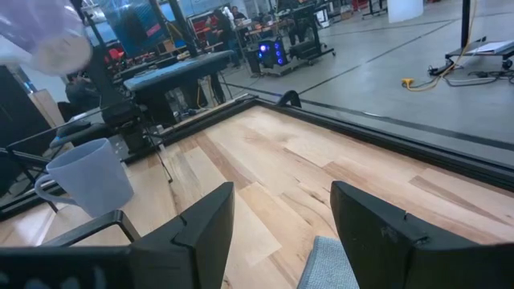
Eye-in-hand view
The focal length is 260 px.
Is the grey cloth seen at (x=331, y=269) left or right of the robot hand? right
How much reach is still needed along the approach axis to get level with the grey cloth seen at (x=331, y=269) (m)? 0.093
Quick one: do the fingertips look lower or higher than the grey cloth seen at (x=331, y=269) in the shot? higher
